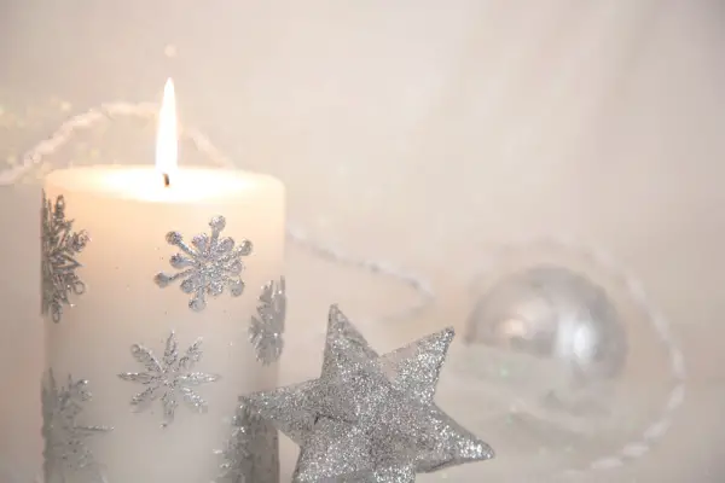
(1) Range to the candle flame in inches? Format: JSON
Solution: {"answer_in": 15.9}
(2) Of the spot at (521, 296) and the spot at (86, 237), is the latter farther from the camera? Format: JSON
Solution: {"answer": false}
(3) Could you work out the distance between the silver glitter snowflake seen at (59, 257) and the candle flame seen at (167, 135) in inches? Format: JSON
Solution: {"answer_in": 1.9}
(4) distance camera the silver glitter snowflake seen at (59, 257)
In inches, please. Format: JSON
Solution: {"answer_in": 15.3}
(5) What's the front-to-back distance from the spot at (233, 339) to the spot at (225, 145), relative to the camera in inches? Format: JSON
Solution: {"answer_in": 5.3}
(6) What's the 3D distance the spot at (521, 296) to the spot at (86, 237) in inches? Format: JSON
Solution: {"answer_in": 6.7}
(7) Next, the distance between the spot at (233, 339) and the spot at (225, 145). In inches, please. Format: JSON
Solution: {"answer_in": 6.0}
